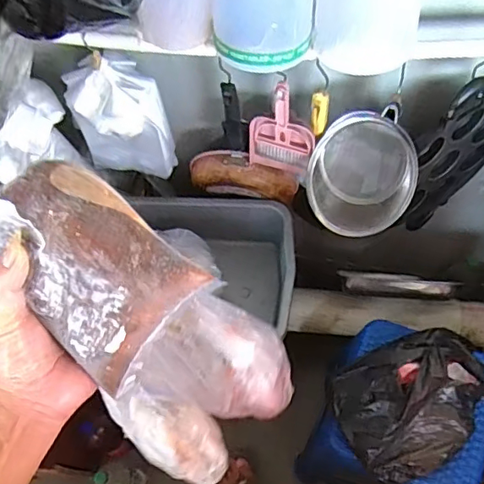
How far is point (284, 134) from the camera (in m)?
0.93
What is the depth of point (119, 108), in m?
0.89
